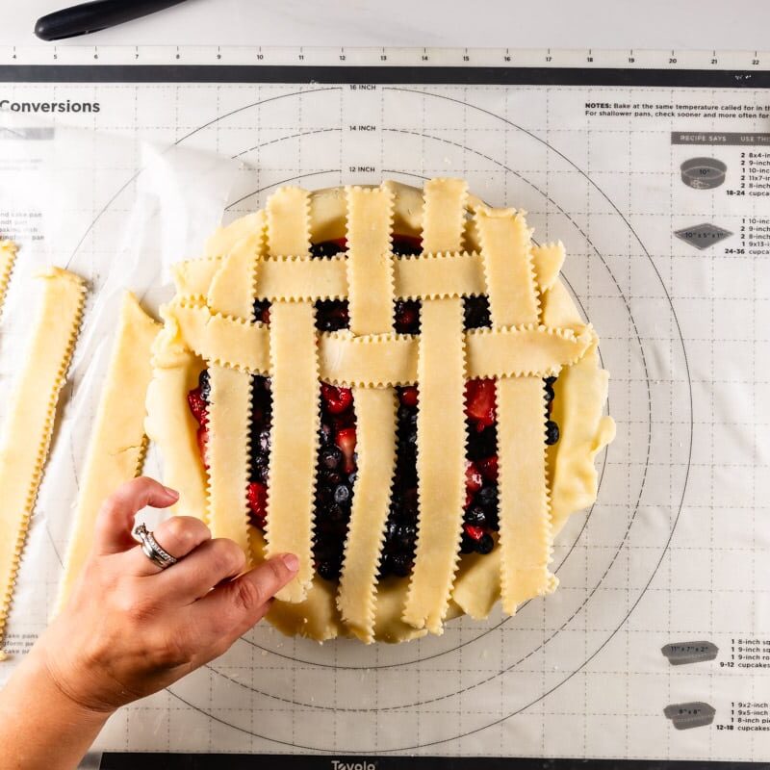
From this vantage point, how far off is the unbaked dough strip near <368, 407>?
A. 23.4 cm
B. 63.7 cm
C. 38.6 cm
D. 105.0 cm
B
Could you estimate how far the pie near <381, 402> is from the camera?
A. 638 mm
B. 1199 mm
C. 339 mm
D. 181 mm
A
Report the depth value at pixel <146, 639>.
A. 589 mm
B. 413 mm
A
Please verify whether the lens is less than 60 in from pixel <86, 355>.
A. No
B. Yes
B
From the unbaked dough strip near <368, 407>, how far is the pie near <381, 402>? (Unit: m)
0.008 m
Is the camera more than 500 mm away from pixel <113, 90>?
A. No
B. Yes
B
